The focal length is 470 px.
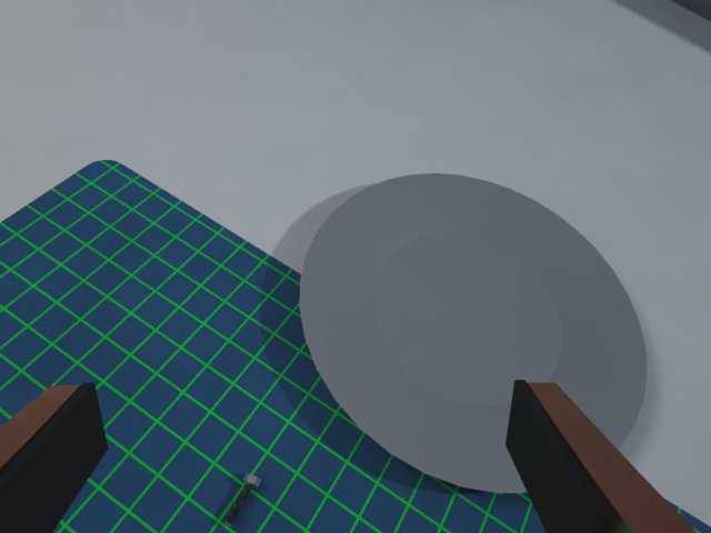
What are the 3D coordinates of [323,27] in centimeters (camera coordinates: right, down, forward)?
(-2.8, -21.2, 41.8)

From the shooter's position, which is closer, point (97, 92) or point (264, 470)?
point (264, 470)

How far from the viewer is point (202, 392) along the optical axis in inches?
8.83

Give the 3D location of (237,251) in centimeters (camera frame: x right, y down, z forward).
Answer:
(-6.8, -0.9, 27.2)

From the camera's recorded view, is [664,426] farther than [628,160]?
No

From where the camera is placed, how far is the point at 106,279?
24.9 centimetres

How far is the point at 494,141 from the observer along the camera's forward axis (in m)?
0.365

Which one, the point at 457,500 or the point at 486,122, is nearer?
the point at 457,500

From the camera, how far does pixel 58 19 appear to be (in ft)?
1.200

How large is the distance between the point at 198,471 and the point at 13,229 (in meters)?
0.169

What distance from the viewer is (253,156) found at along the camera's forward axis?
1.039ft

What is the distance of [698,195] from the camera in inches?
14.44

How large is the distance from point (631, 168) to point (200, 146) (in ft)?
1.071

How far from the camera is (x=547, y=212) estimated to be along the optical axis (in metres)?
0.308

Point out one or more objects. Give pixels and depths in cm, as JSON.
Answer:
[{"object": "plate", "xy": [464, 322], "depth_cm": 26.4}, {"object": "bolt", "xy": [242, 496], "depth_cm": 19.8}]

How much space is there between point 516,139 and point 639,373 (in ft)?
0.653

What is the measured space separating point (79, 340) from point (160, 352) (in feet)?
0.127

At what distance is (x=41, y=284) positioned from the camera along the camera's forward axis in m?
0.242
